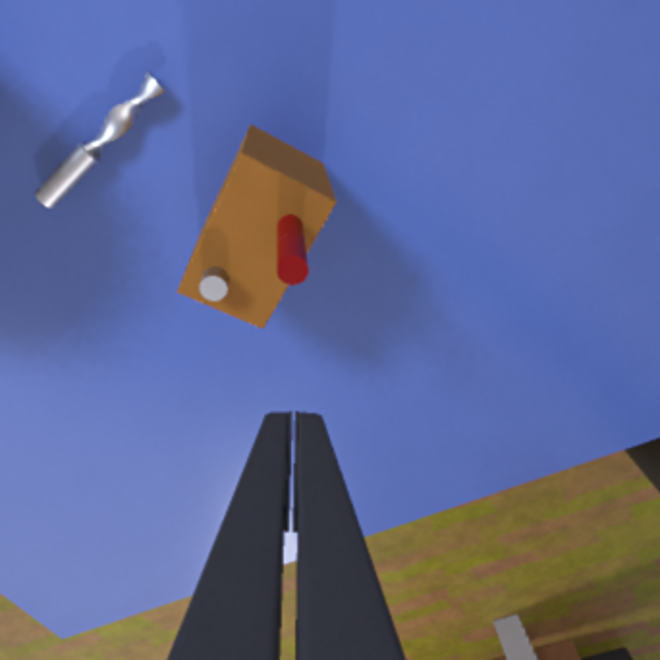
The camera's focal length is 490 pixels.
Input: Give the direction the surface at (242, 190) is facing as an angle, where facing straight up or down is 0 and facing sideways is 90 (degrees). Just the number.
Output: 0
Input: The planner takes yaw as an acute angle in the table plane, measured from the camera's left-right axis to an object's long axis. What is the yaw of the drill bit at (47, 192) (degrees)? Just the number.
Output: 39
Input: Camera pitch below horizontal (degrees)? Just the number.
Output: 58
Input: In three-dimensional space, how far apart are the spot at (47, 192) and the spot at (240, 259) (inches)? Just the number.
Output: 4
